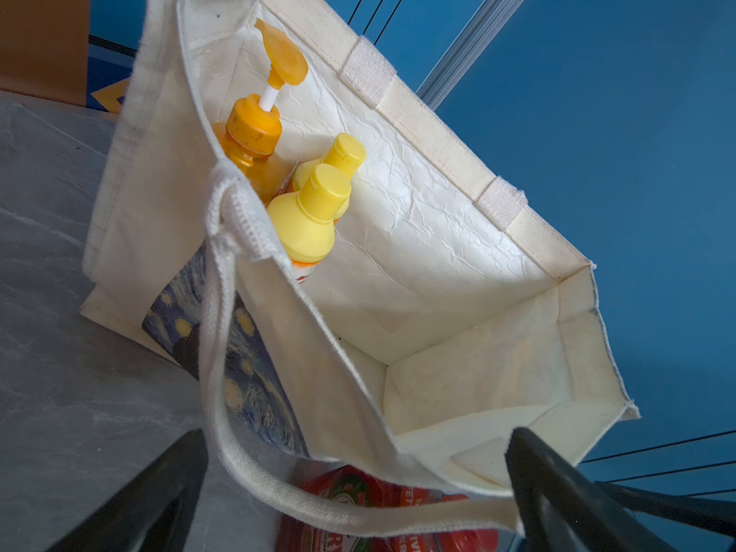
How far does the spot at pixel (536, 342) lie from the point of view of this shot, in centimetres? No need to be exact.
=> 28 centimetres
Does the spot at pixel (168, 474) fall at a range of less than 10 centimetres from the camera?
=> yep
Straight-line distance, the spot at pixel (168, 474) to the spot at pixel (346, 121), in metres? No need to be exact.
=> 0.26 metres
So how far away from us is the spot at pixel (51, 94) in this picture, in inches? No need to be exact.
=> 15 inches
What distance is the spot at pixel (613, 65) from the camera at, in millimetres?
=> 521 millimetres
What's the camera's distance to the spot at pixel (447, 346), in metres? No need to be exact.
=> 0.39 metres
